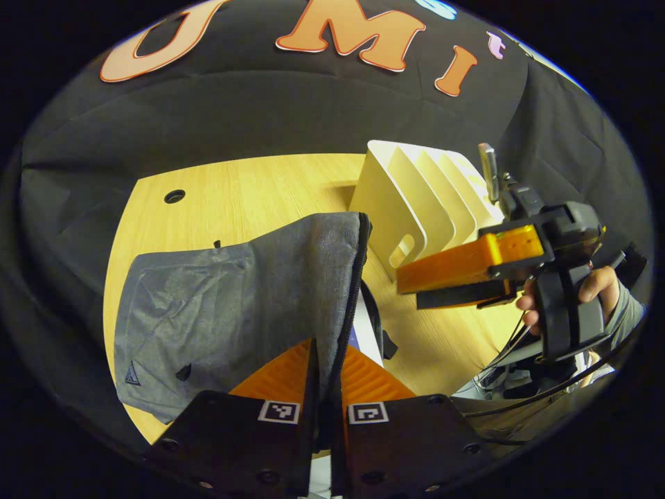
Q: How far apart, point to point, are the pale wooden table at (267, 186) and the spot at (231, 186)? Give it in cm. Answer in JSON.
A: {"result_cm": 8.9}
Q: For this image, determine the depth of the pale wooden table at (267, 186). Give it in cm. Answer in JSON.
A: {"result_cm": 49.9}
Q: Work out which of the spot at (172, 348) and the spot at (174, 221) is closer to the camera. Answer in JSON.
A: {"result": "spot at (172, 348)"}
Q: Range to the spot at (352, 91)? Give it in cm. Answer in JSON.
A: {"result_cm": 47.2}
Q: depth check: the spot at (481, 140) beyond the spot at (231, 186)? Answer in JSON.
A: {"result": true}
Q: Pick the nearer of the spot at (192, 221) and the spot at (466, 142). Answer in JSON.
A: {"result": "spot at (192, 221)"}
